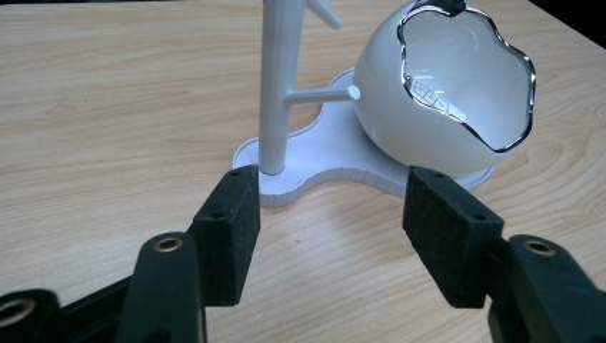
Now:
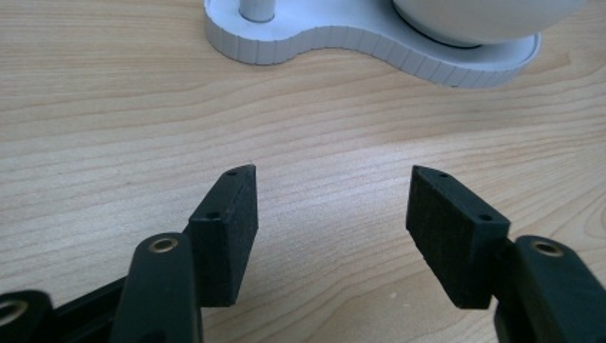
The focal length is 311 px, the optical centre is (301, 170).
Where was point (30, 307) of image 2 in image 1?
on the gripper
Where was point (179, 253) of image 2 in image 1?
on the gripper
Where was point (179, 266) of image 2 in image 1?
on the gripper
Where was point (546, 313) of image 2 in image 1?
on the gripper
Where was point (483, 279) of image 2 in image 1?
on the gripper
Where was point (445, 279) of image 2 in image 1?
on the gripper
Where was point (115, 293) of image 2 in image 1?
on the gripper
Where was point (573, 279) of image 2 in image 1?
on the gripper
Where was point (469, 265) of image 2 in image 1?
on the gripper
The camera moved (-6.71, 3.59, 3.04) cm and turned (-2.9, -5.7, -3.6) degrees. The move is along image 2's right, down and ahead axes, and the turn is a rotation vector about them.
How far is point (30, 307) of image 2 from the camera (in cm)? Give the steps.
Same point in image 1: it moves with the camera, so can't triangulate
Estimated depth ≈ 5.4 cm
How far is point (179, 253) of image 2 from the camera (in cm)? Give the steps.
Same point in image 1: it moves with the camera, so can't triangulate
Estimated depth ≈ 6.3 cm
